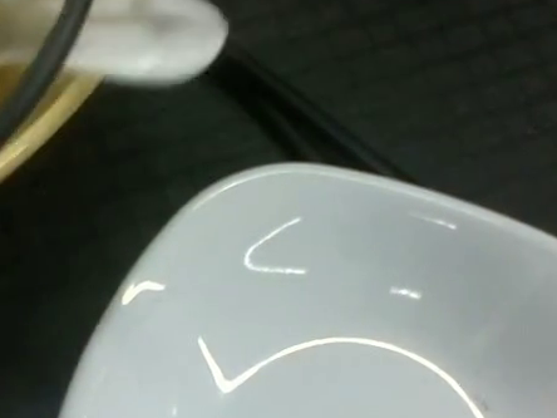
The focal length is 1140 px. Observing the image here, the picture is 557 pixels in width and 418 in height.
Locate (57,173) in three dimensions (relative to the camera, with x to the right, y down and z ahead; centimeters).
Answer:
(-6.2, -1.0, 31.7)

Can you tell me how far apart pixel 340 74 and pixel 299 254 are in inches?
3.08

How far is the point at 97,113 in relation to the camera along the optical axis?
0.329 metres

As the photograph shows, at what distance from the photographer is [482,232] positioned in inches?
10.94

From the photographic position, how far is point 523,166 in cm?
32.7

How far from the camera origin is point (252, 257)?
0.917 ft

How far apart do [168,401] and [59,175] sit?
0.085 m

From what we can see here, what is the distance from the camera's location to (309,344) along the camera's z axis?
0.286m

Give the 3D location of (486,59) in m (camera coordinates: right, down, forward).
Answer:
(0.061, -0.044, 0.347)

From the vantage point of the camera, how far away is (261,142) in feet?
1.071

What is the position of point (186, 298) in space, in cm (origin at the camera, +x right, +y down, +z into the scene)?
(-2.2, 2.1, 27.0)

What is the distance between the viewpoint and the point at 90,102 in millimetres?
331

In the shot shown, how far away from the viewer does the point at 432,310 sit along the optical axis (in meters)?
0.284

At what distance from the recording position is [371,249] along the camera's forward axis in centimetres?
28.4

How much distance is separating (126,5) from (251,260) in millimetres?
78

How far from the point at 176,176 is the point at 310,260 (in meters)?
0.055

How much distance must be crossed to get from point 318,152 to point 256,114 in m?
0.022
